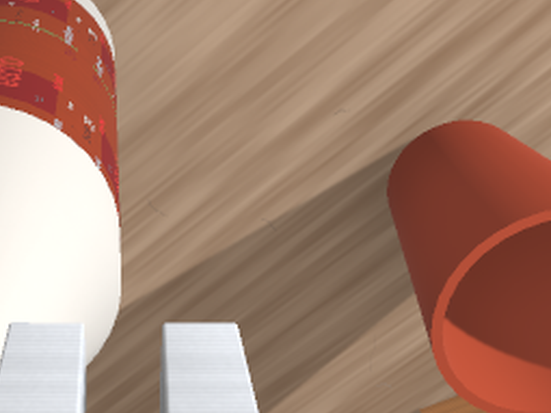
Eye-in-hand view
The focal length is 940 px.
what depth is the cup located at column 536, row 288 at 315 millimetres
Quick one: point column 219, row 9 or point column 1, row 308, which is farther out from the camera? point column 219, row 9
Estimate the distance that separates point column 130, row 385 and the cup located at column 536, row 288. 147 millimetres
Is the camera more than 200 millimetres away from point column 290, row 22? yep
the camera and point column 130, row 385 more than 590 millimetres apart? nope
What's the depth of point column 39, row 295 in this frame? 154 millimetres
How far apart are point column 219, row 9 and point column 1, row 308 in real space, point to point? 167 millimetres
Find the distance between point column 39, row 295 and point column 290, row 22. 167 millimetres
